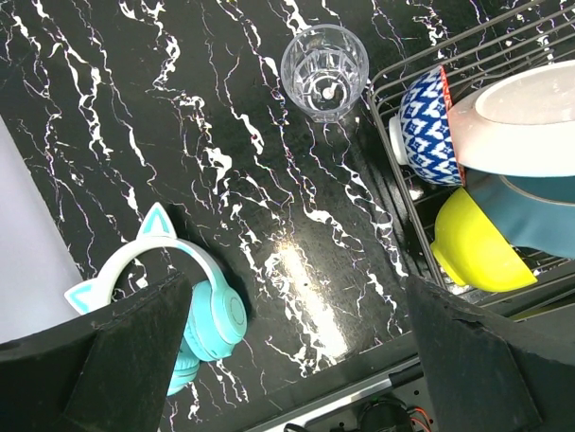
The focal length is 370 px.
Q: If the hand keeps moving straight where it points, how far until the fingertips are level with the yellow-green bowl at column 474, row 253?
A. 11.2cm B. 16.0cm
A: A. 11.2cm
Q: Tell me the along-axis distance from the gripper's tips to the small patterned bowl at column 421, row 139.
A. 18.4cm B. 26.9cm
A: A. 18.4cm
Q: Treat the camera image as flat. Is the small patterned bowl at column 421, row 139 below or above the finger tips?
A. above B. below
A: A. above
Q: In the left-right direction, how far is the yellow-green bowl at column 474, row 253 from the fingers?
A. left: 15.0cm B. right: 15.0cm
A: B. right: 15.0cm
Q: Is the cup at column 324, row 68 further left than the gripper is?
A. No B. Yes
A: A. No
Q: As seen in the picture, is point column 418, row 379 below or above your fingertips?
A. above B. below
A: B. below
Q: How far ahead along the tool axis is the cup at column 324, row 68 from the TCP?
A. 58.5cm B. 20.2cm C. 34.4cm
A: C. 34.4cm
